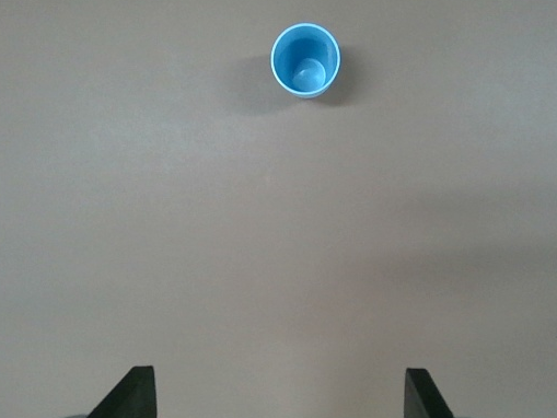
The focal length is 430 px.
the spot at (238, 381) camera range: 65 centimetres
real distance the spot at (270, 165) to the spot at (348, 84): 15 centimetres
depth at the spot at (530, 108): 56 centimetres
the spot at (453, 322) observed depth: 61 centimetres
